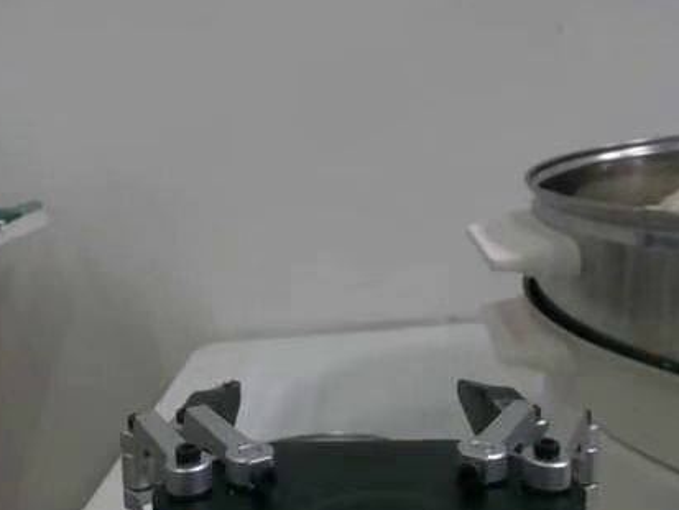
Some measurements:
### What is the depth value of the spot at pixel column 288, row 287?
Estimated at 689 millimeters.

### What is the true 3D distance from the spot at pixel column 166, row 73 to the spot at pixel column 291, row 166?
It comes to 181 millimeters.

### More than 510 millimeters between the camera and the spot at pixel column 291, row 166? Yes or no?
yes

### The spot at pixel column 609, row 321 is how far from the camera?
About 268 millimeters from the camera.

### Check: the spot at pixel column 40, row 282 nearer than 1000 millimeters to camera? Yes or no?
yes

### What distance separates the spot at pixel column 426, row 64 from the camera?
Roughly 603 millimeters from the viewpoint.

